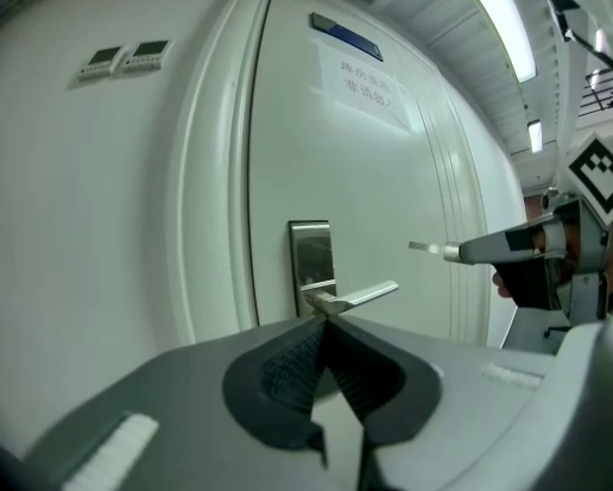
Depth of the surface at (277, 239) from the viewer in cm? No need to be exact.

26 centimeters

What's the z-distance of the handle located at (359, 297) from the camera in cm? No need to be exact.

24 centimeters

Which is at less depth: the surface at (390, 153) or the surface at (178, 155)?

the surface at (178, 155)

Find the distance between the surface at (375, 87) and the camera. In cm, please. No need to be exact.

37 centimeters

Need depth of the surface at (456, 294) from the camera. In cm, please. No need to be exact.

46 centimeters

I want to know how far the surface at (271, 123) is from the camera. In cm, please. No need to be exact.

26 centimeters

